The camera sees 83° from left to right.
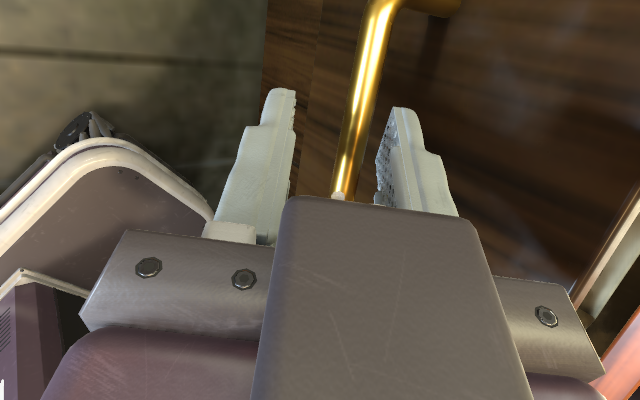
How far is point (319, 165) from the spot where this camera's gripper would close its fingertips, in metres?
0.086

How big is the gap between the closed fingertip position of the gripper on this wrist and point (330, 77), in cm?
7.5

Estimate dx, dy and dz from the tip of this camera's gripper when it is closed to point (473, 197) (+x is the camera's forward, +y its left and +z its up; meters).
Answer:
(0.001, -0.058, -0.030)

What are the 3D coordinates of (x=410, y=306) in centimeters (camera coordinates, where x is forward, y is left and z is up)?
(4.5, -1.1, -1.3)

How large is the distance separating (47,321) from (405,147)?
79.7cm

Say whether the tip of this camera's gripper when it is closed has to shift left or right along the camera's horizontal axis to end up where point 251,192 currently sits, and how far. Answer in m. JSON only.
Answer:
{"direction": "left", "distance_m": 0.026}

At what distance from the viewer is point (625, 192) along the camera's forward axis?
0.374 feet

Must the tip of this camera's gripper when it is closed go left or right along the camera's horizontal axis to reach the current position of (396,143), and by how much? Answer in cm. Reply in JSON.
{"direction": "right", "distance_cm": 2.0}

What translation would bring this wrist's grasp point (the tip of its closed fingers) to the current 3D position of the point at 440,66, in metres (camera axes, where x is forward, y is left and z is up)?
(0.003, -0.045, 0.027)

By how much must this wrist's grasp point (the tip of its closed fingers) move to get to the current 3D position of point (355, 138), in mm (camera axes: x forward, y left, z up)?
(-7, -7, -6)

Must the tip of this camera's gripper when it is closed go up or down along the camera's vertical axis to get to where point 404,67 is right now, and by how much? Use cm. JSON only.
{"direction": "up", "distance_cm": 3.2}

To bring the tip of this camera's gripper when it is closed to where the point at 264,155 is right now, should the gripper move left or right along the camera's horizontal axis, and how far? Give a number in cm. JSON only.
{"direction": "left", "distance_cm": 2.5}

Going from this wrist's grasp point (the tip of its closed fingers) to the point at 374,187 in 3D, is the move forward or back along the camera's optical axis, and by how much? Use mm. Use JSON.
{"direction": "forward", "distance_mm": 47}

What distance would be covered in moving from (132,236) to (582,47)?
141 millimetres

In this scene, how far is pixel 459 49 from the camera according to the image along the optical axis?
150 mm

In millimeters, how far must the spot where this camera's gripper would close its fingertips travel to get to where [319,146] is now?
82

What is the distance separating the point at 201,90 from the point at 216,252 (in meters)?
1.047

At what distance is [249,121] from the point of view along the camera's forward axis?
115.4 cm

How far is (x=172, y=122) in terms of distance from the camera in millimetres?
1013

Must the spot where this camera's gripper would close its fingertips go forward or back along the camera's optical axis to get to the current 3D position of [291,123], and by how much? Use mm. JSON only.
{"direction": "back", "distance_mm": 26}
